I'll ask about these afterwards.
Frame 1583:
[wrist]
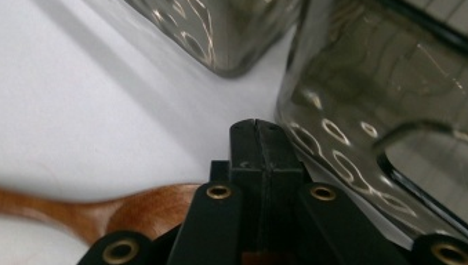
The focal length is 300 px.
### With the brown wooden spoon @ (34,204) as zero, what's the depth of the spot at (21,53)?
2.2 centimetres.

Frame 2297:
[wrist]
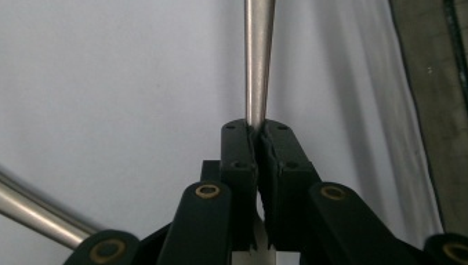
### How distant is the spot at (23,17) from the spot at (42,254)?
Close to 9.8 centimetres.

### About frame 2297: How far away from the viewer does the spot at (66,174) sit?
I'd estimate 12.4 centimetres.

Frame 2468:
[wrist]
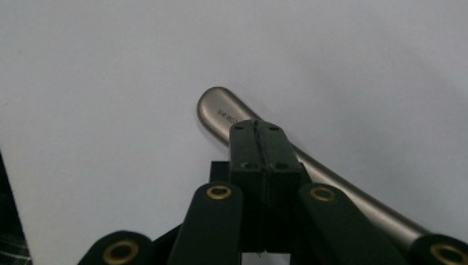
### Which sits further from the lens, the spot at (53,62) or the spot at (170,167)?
I think the spot at (53,62).

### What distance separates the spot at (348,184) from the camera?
Roughly 10.1 centimetres from the viewpoint.

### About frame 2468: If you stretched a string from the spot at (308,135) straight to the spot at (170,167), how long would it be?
I'd say 5.3 centimetres.

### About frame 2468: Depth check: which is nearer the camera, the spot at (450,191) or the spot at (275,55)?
The spot at (450,191) is closer.

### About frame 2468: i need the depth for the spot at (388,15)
12.8 centimetres, roughly.

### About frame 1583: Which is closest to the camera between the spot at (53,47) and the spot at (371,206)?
That would be the spot at (371,206).

